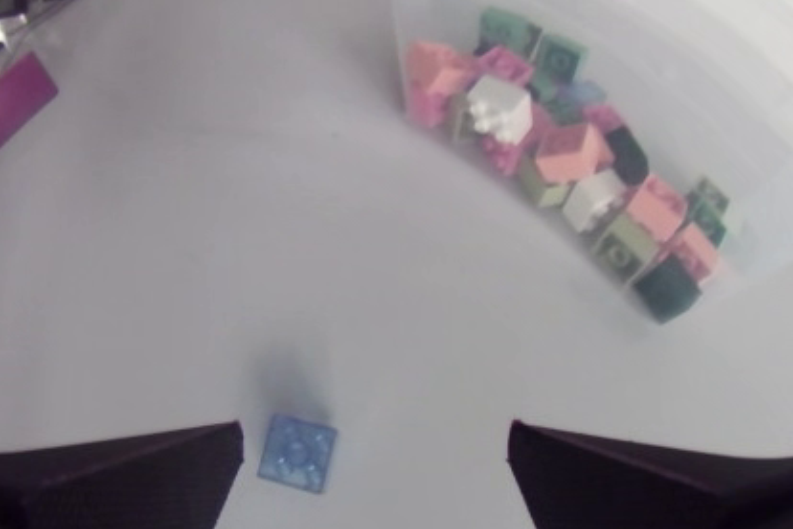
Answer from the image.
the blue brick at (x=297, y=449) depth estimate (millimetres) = 193
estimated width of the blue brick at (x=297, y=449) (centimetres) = 3.1
